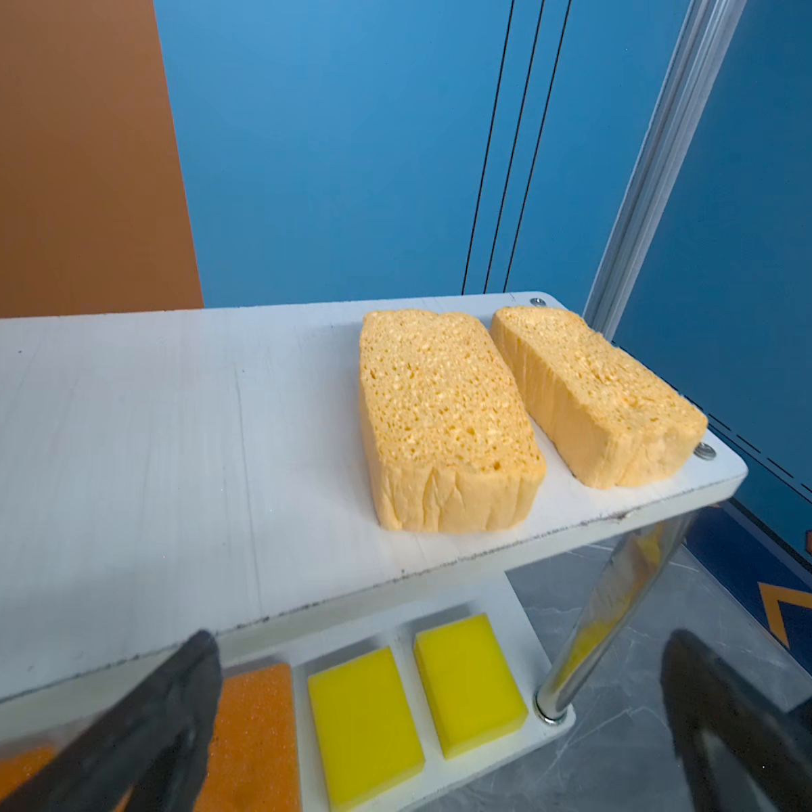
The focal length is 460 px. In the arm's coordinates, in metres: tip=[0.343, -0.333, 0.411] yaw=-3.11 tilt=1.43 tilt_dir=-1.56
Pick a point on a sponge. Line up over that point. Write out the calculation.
Sponge: at (475, 700)
Going straight down, the gripper lands at: (408, 756)
Error right in the picture: about 0.082 m
Error up in the picture: about 0.123 m
Picture right, in the arm's axes = (cos(yaw), sin(yaw)) = (cos(-3.11), sin(-3.11)) = (-1.000, -0.032)
Picture up, in the arm's axes = (-sin(yaw), cos(yaw)) = (0.032, -1.000)
Move = error right * picture right + error up * picture up = 0.082 * (-1.000, -0.032) + 0.123 * (0.032, -1.000) = (-0.078, -0.126) m
Target = tip + move = (0.343, -0.333) + (-0.078, -0.126) = (0.265, -0.459) m
Length of the move = sqrt((-0.078)^2 + (-0.126)^2) = 0.148 m
Lined up to begin with (within 0.02 m)? 0.148 >= 0.02, so no
